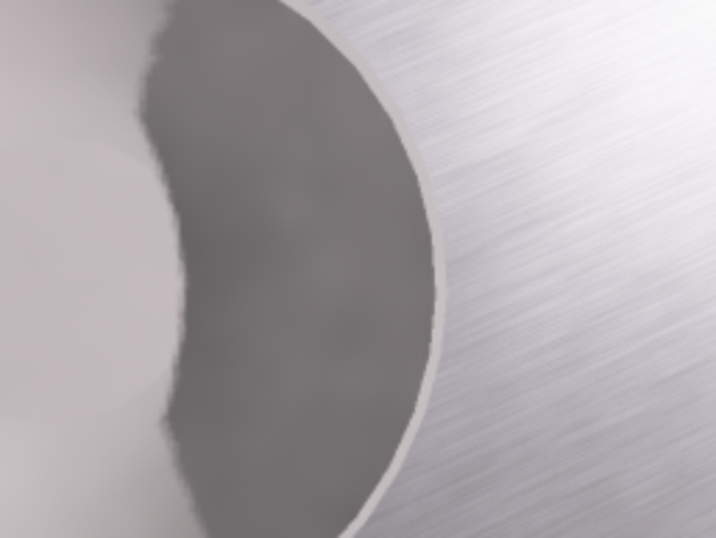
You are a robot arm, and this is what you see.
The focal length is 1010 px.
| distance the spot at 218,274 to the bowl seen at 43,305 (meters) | 0.050 |
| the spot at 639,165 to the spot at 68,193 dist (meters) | 0.176 |
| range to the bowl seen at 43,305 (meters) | 0.265 |
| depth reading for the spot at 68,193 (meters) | 0.260 |
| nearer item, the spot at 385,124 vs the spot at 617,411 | spot at 385,124 |
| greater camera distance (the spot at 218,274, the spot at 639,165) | spot at 639,165 |
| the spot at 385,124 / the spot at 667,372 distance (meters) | 0.158 |
